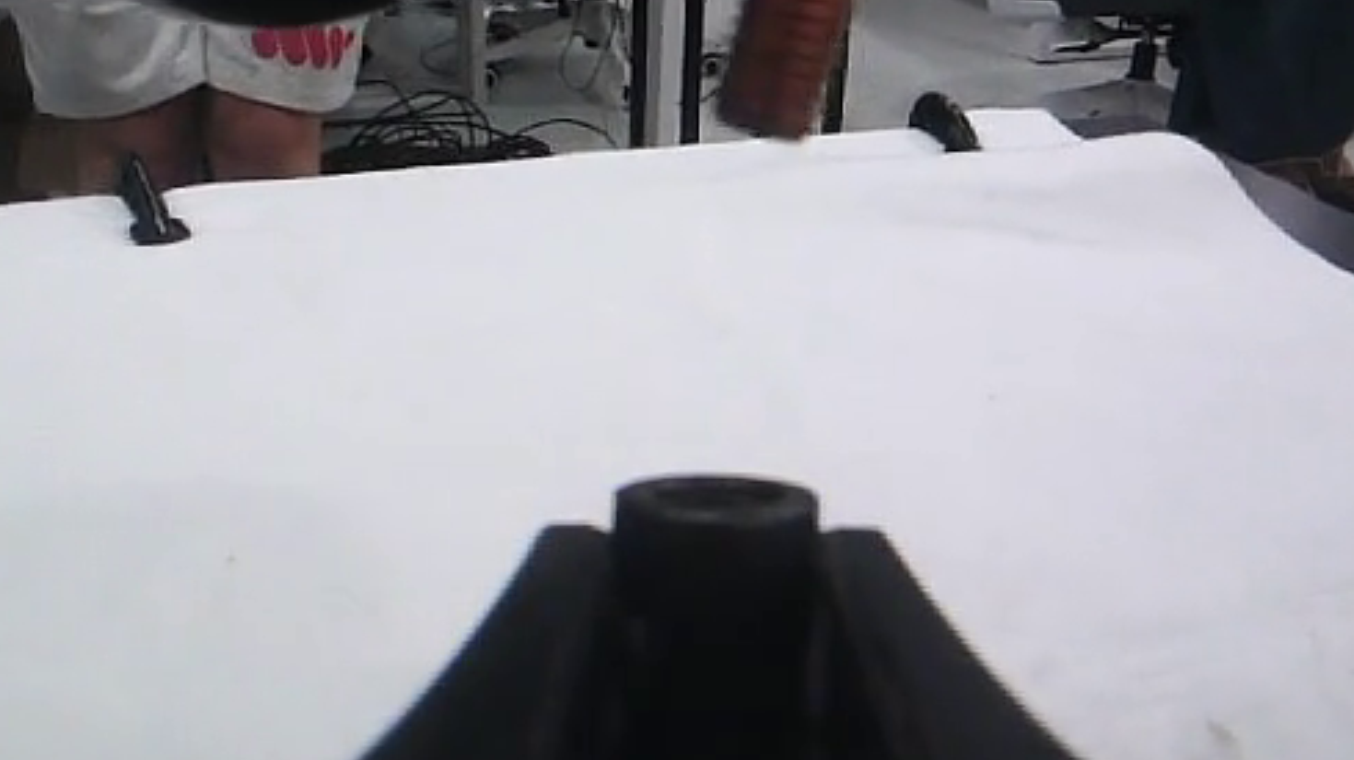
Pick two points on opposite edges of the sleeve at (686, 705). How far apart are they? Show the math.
True size ≈ 1.6 cm
Edges: (614, 703), (816, 709)
Size in the image = √((816 − 614)² + (709 − 703)²) = 202 px
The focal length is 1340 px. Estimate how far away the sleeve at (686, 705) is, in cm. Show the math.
Distance = focal length × true size ÷ size in the image = 1340 × 1.6 ÷ 202 = 10.6 cm
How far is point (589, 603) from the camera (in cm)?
9.9
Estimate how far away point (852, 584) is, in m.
0.103
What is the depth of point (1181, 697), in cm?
35.5
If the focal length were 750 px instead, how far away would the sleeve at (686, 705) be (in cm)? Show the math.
Distance = focal length × true size ÷ size in the image = 750 × 1.6 ÷ 202 = 5.9 cm
